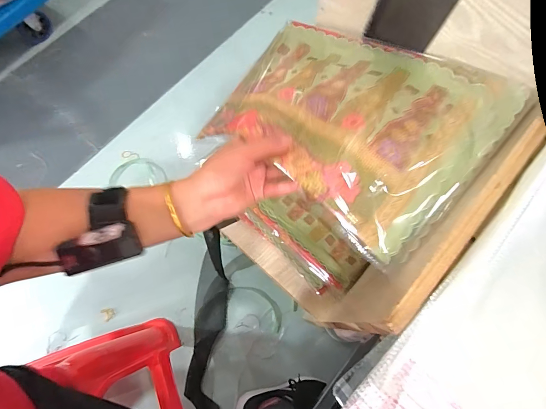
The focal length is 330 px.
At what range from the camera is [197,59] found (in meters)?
1.200

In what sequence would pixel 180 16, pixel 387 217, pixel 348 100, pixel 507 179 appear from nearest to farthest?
pixel 507 179 < pixel 387 217 < pixel 348 100 < pixel 180 16

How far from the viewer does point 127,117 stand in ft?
3.716

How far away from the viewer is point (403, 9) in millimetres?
403

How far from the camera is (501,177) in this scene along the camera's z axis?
304 mm

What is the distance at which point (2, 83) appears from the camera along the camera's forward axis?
1133 mm

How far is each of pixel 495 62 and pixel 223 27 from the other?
1.093 metres

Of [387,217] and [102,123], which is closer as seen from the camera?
[387,217]

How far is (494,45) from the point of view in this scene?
0.361 m

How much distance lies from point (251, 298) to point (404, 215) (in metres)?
0.674

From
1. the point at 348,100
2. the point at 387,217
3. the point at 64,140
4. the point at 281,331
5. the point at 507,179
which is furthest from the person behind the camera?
the point at 64,140

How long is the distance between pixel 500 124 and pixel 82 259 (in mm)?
445

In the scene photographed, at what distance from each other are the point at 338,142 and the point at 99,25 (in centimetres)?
125.8

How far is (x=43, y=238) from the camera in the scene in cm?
30.7

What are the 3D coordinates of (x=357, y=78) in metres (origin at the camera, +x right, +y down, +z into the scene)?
(0.109, -0.162, 0.422)

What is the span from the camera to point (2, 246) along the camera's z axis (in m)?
0.272

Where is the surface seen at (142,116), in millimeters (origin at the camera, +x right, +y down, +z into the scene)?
(-448, -305, 1133)

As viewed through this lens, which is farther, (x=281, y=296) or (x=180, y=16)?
(x=180, y=16)

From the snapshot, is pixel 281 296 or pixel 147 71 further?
pixel 147 71

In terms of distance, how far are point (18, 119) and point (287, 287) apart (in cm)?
110.2

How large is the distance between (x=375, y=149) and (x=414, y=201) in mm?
71

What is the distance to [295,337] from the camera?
906 mm

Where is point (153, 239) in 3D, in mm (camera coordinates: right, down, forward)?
(-126, 37, 348)
